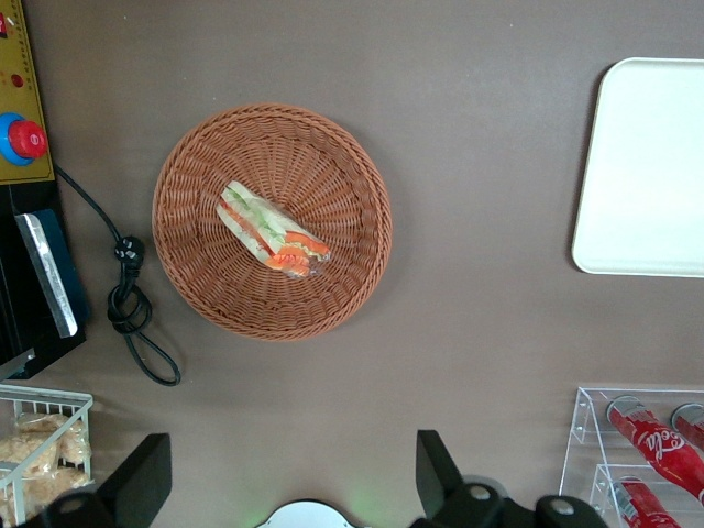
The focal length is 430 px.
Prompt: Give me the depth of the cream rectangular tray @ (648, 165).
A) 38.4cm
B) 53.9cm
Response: B

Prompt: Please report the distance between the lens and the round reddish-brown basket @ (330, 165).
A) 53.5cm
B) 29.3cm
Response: A

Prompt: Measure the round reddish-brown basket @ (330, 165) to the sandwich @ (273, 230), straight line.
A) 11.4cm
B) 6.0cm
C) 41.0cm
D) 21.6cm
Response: A

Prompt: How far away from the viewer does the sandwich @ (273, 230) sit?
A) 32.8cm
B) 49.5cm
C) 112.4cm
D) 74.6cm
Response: B

